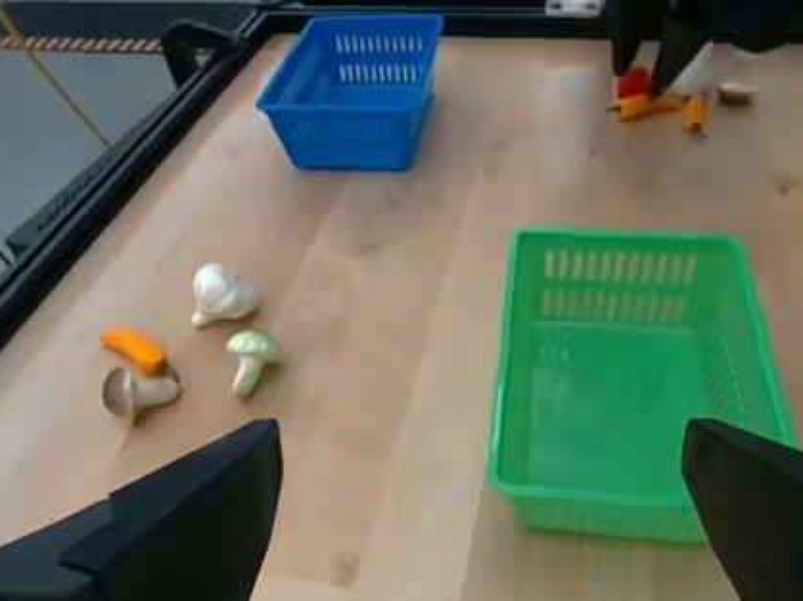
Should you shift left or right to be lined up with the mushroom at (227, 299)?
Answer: Should be left.
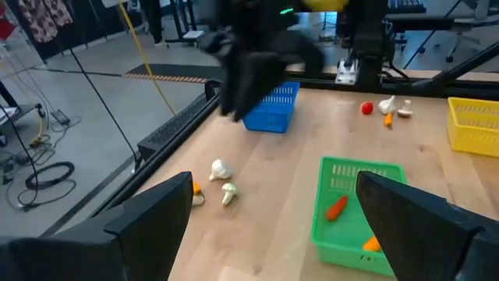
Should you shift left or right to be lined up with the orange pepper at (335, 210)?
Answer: Should be right.
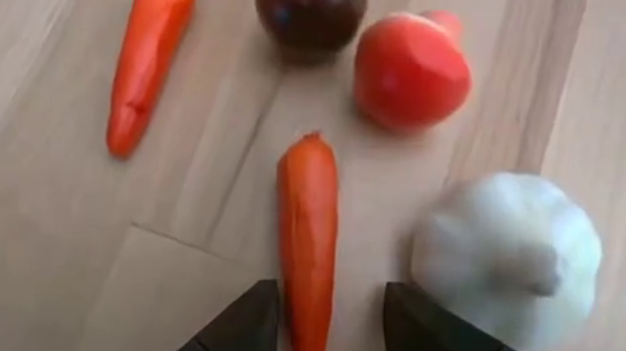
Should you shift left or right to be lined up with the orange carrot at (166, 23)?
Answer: Should be left.
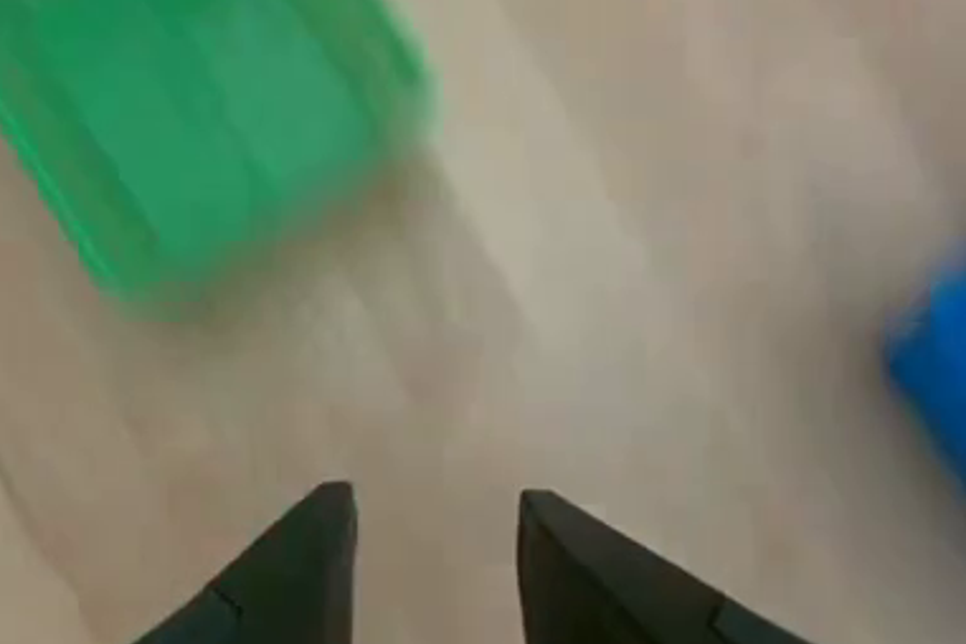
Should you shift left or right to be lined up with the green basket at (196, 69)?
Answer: Should be left.
